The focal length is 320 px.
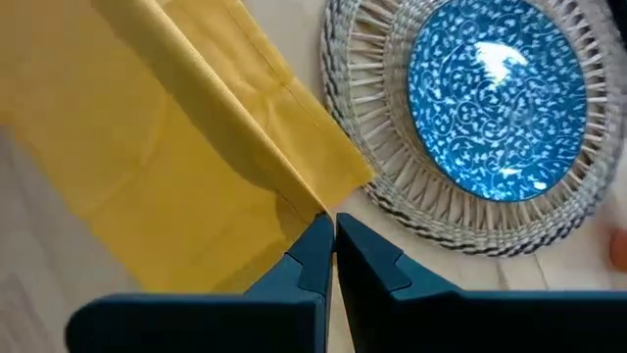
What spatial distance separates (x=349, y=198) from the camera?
0.299 meters

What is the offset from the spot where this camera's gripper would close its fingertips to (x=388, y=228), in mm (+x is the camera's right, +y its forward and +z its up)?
(62, 197, -31)

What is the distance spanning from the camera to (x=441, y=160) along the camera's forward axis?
11.78 inches

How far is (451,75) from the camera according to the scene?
31.8cm

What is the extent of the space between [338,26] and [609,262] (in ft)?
1.336

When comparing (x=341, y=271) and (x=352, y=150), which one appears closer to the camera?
(x=341, y=271)

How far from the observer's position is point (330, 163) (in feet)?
0.974

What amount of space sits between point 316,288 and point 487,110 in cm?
33.2

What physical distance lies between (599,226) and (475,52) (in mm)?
253

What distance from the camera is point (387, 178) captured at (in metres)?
0.306

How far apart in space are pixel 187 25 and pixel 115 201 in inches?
6.20

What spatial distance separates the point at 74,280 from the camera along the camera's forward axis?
0.245 metres

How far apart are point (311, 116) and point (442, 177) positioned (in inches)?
5.75

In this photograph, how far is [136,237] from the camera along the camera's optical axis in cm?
24.1

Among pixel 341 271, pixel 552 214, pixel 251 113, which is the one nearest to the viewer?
pixel 341 271

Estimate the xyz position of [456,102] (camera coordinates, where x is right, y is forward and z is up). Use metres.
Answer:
(0.143, 0.318, 0.075)

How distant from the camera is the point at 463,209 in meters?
0.324

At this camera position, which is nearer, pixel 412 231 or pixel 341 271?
pixel 341 271

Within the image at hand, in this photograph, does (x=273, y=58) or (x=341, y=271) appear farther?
(x=273, y=58)

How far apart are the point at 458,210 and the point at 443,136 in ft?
0.252

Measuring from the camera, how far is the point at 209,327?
3.6cm

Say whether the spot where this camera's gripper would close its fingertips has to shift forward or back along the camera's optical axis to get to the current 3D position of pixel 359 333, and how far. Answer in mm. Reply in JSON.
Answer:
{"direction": "back", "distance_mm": 31}

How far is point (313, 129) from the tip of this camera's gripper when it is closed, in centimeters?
19.7

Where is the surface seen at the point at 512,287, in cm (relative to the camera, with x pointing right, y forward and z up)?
(21.2, 33.5, -11.7)

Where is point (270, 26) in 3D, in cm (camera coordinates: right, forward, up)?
(-3.8, 29.1, 13.7)

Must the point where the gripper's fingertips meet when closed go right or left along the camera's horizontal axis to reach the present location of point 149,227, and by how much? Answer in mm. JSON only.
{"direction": "left", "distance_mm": 134}

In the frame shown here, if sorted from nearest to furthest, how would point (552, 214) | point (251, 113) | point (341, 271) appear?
point (341, 271) → point (251, 113) → point (552, 214)
